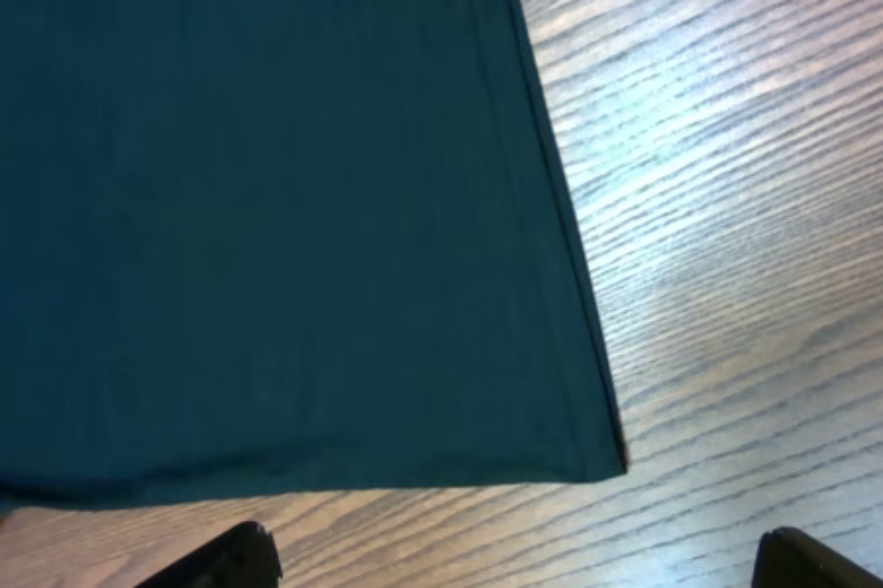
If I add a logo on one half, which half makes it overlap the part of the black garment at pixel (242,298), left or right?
left
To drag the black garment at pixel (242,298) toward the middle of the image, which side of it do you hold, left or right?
right
